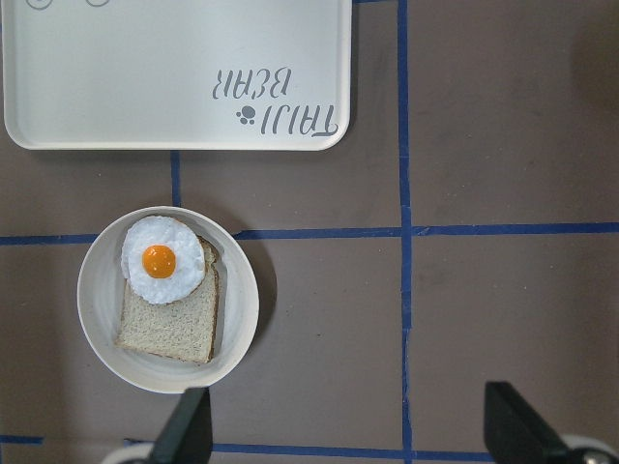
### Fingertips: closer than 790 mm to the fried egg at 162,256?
yes

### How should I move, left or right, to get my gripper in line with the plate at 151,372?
left

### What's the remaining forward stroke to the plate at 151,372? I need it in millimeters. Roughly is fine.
about 312 mm

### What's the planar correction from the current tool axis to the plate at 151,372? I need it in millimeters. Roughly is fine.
185 mm left, 129 mm down

